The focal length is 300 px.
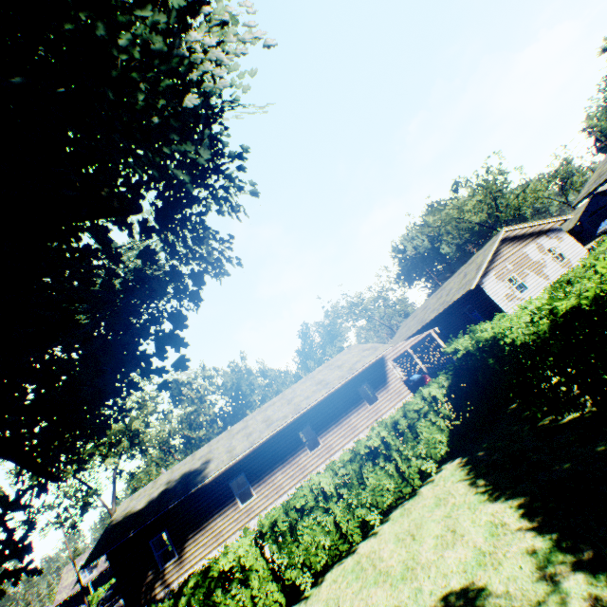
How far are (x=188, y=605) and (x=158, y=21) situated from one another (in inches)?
524

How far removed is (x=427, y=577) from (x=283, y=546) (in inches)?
173

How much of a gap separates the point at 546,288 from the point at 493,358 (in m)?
7.57

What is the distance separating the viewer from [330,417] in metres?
20.4

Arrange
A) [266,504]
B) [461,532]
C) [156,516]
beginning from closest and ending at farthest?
[461,532] → [156,516] → [266,504]

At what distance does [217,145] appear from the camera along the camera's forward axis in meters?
8.66

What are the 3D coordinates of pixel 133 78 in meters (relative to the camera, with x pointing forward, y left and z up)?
(5.72, 3.21, 4.25)

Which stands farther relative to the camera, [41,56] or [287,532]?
[287,532]

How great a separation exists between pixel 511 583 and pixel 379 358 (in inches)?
695

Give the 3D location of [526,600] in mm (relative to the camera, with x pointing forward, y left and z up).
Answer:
(4484, -3300, -4393)

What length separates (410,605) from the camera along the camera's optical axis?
5.86 metres

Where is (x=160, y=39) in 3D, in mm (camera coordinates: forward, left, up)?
(5492, 2583, 4780)

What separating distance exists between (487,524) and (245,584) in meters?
6.85

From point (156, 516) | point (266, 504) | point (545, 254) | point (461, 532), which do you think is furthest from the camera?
point (545, 254)

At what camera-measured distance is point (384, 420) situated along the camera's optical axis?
10680 mm

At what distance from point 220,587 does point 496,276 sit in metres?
24.4

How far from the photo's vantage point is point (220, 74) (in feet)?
23.4

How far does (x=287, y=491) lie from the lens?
18.5 metres

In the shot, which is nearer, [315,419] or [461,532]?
[461,532]

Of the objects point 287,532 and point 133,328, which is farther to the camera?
point 133,328

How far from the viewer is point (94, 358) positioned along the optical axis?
996cm

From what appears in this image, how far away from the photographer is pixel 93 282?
9.72 meters

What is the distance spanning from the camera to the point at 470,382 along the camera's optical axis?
37.3ft
